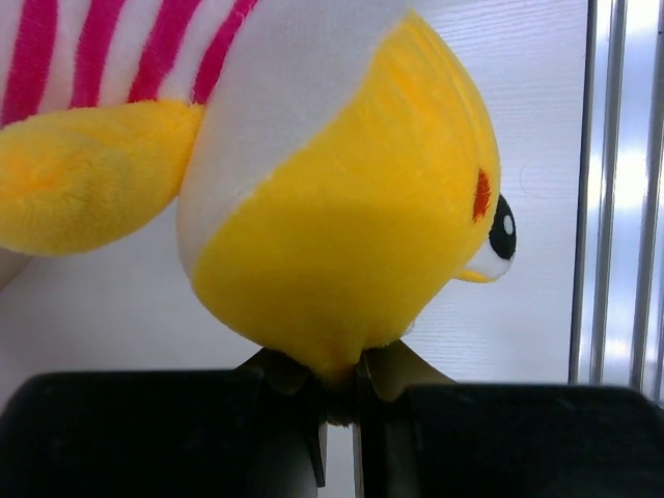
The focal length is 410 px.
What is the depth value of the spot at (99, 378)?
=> 3.5cm
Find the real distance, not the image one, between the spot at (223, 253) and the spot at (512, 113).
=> 29.0cm
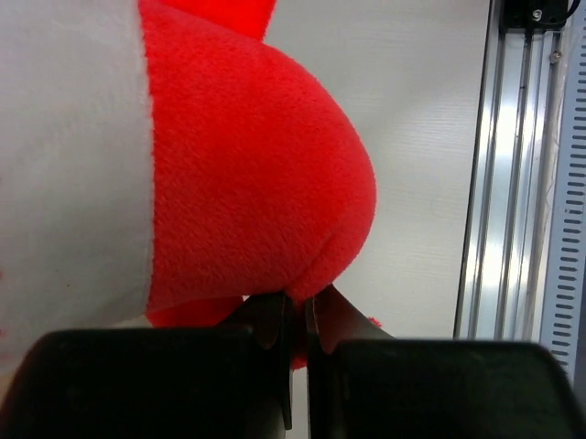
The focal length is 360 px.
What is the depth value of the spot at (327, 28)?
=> 46.7cm
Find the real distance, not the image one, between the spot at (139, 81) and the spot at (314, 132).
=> 3.9cm
